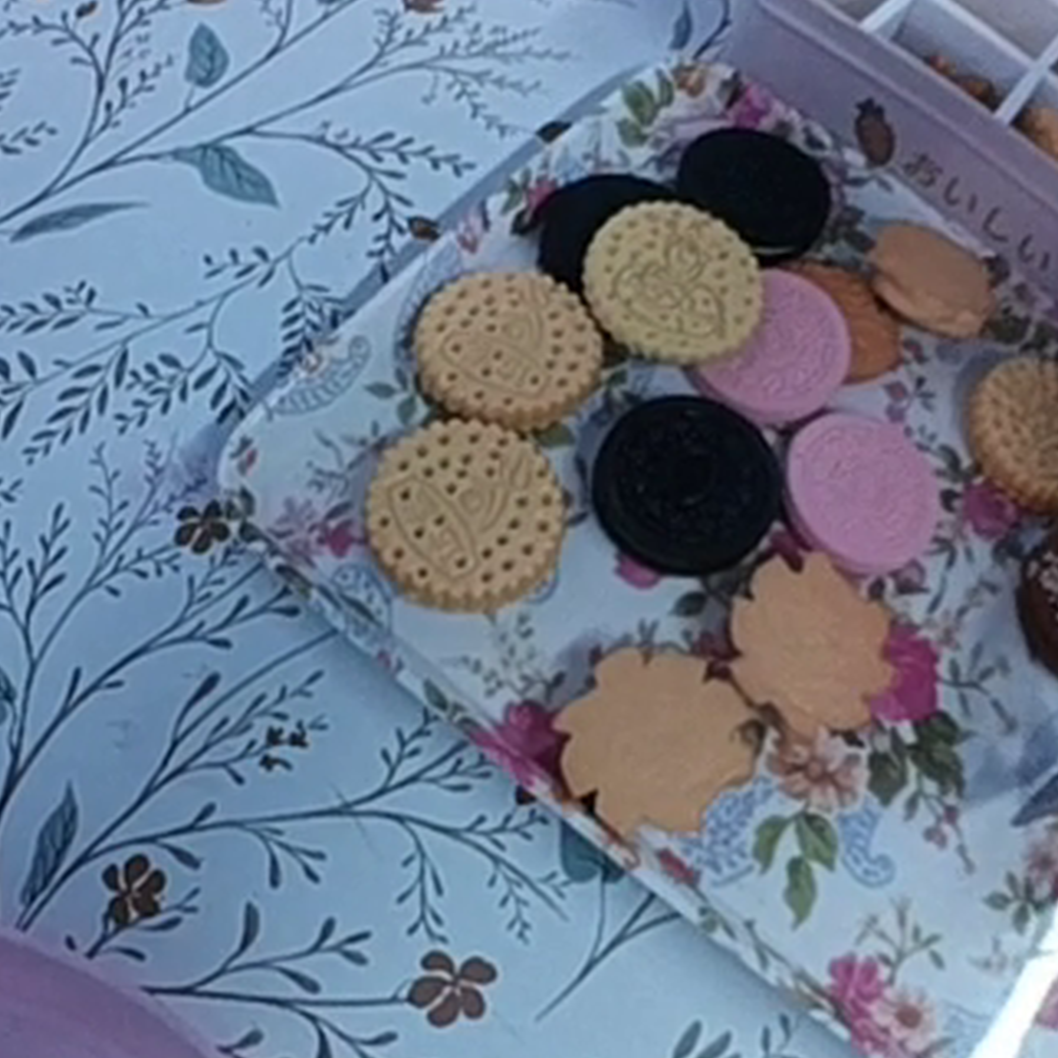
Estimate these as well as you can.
Q1. From where this photo was taken, how far away is the floral tray (millimetres)? No need to be exact.
A1. Approximately 254 mm.

Q2. The tan flower-shaped cookie located at 658,734 less wide than 70 mm? Write 1 for yes and 0 for no.
A2. 1

Q3. Give me the range from the camera to the tan flower-shaped cookie located at 658,734. Give it in millimetres. No need to be exact.
A3. Maybe 247 mm.

